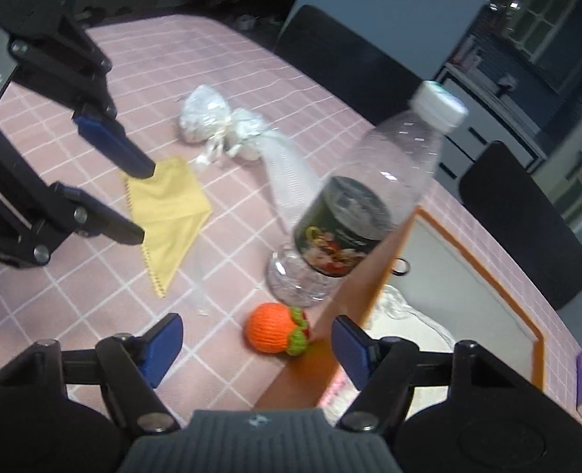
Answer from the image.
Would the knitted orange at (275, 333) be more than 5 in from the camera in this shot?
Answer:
Yes.
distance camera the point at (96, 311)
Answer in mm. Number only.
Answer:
233
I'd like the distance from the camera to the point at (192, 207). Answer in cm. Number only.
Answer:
33.1
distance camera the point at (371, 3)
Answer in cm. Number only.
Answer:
155.8
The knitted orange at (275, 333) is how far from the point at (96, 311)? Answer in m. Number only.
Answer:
0.138
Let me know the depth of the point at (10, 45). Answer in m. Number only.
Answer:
0.091
